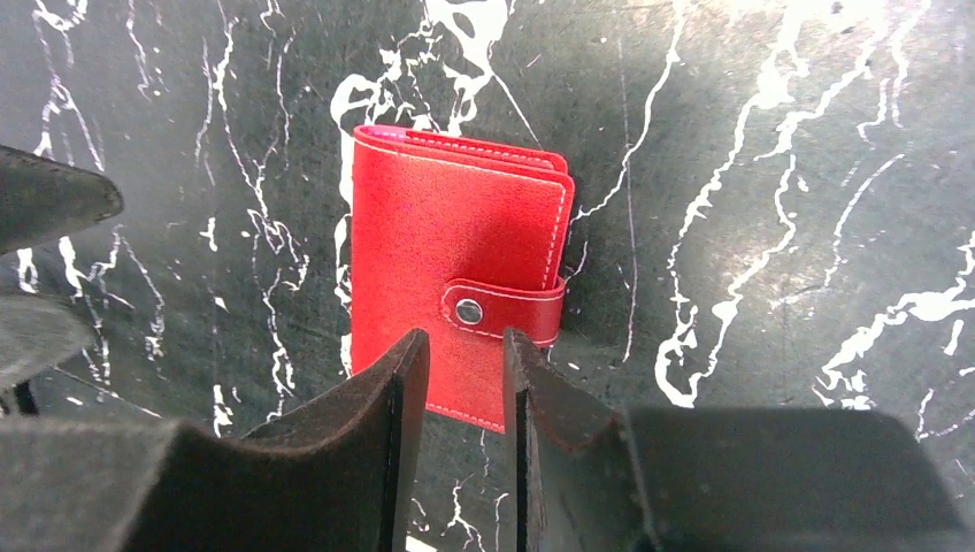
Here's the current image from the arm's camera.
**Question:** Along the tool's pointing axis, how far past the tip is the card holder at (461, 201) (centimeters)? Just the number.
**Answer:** 3.9

